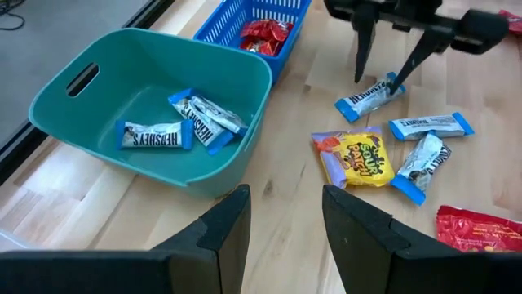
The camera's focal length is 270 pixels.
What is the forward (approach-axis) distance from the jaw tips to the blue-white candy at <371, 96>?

22.4 centimetres

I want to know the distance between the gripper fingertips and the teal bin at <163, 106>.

26.8 centimetres

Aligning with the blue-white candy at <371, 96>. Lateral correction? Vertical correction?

Right 11.9 centimetres / up 0.7 centimetres

